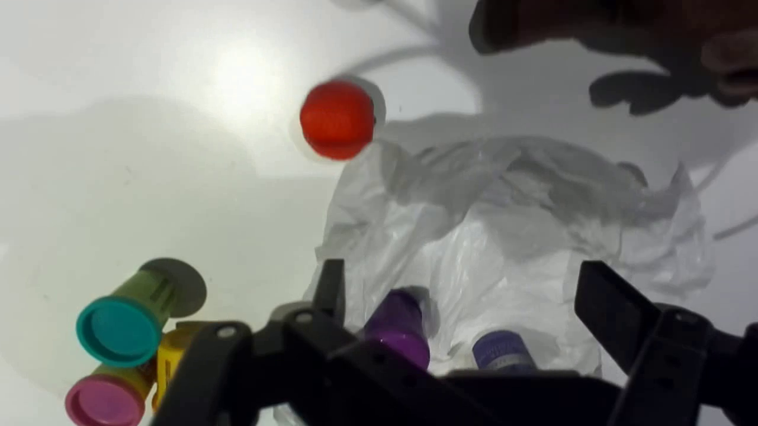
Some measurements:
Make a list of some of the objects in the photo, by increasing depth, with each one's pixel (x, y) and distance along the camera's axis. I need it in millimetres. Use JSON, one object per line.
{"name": "red ball", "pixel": [337, 118], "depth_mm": 244}
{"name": "purple container", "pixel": [397, 322], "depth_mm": 294}
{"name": "white plastic bag", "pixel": [494, 232], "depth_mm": 317}
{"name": "purple container", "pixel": [501, 350], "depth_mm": 322}

